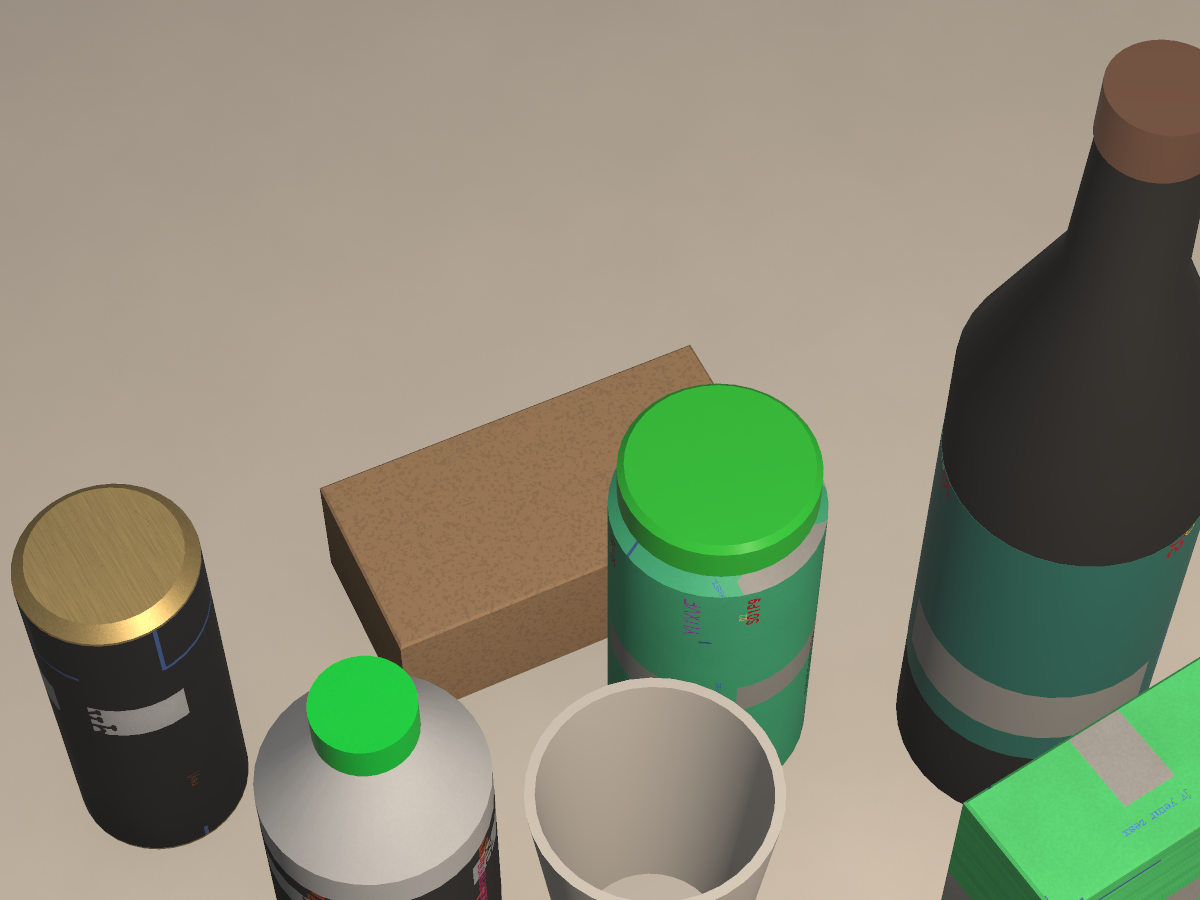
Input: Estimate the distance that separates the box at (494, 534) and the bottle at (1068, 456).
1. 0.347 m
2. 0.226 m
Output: 2.
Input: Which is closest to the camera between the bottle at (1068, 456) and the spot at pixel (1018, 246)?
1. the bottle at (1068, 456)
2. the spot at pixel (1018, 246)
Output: 1.
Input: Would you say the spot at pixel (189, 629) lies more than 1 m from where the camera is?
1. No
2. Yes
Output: 1.
